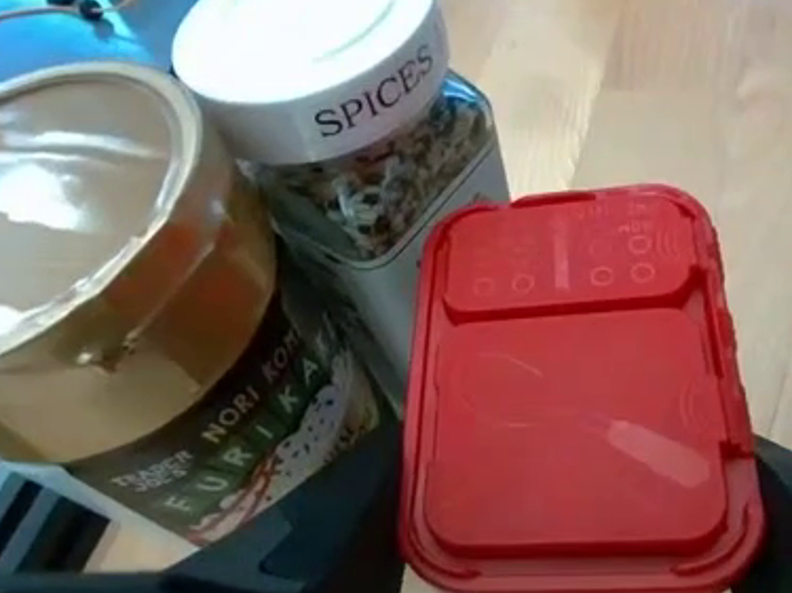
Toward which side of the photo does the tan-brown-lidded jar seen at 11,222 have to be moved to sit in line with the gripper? right
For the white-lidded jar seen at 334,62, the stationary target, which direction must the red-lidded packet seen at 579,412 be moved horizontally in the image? left
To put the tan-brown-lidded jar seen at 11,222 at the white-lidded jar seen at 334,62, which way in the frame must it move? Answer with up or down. up
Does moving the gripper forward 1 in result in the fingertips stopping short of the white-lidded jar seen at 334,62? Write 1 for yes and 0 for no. 0
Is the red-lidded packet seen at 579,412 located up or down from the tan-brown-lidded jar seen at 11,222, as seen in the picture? down
